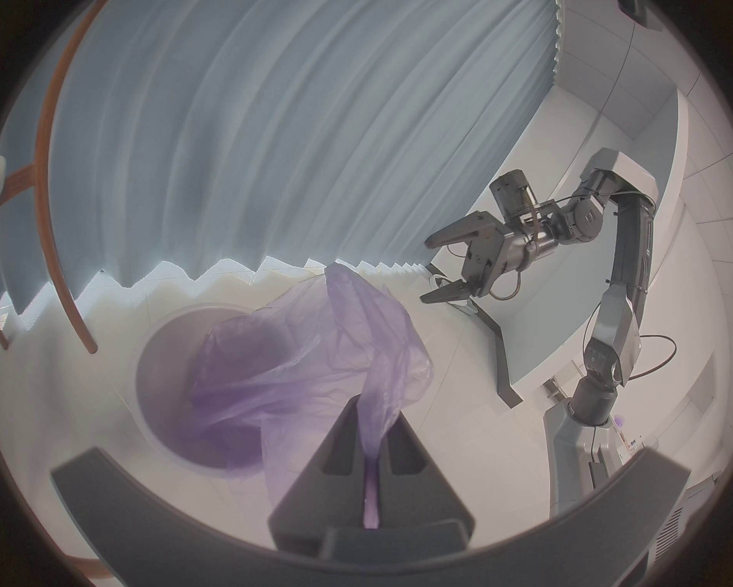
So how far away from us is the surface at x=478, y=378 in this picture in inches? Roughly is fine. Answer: Approximately 38 inches
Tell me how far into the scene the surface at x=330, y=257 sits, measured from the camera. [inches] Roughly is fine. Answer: Approximately 37 inches
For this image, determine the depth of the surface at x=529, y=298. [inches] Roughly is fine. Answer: Approximately 64 inches
